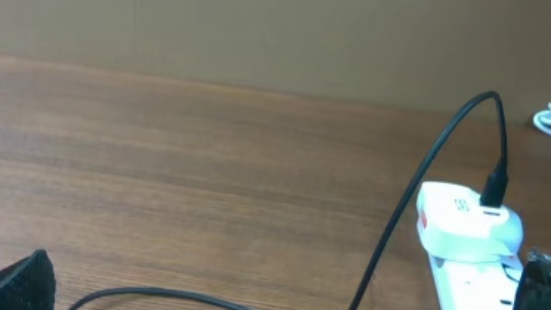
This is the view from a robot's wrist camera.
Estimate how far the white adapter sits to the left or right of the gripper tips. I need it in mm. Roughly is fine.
Looks like 127mm right.

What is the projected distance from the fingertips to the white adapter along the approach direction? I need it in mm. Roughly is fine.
194mm ahead.

